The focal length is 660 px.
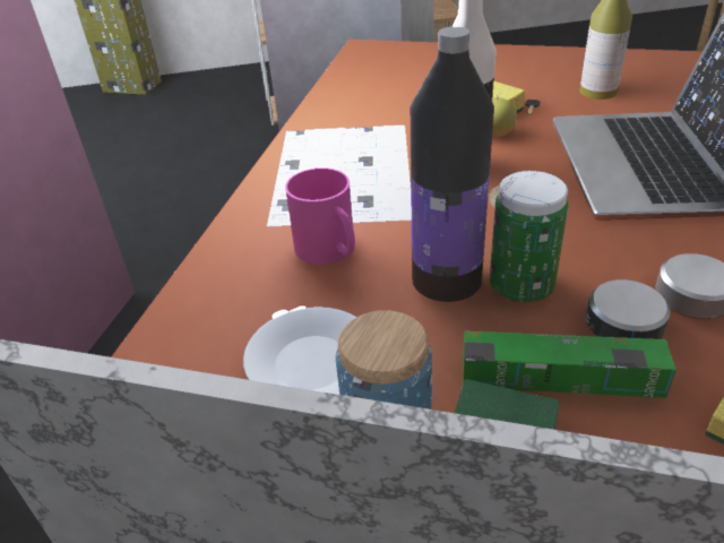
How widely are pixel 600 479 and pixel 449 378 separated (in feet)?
0.964

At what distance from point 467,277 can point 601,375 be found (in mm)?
194

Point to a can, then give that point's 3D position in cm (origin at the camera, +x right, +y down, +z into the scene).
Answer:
(627, 311), at (28.9, 4.4, 72.2)

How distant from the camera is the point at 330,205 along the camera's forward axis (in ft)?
2.695

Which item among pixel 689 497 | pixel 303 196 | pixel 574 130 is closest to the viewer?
pixel 689 497

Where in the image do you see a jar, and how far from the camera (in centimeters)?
(527,235), 72.8 centimeters

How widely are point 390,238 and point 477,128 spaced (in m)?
0.276

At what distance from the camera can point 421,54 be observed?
143.3cm

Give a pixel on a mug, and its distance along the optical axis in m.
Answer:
(321,215), 0.827 m

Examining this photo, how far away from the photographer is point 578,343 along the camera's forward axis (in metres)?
0.679

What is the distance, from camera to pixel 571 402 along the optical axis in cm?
67.4

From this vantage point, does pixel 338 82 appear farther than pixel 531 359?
Yes

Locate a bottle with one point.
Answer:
[449,172]

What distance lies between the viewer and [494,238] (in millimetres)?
769

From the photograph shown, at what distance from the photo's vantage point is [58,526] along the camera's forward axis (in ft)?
2.248

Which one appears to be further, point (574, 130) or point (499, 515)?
point (574, 130)

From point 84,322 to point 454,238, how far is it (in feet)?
3.947

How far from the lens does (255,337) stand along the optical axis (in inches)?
29.35

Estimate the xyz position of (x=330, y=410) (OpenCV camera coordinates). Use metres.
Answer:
(-0.021, 0.095, 0.455)

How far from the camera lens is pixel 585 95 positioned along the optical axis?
1.225m

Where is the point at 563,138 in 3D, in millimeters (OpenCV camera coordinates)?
(330, -217, 1081)
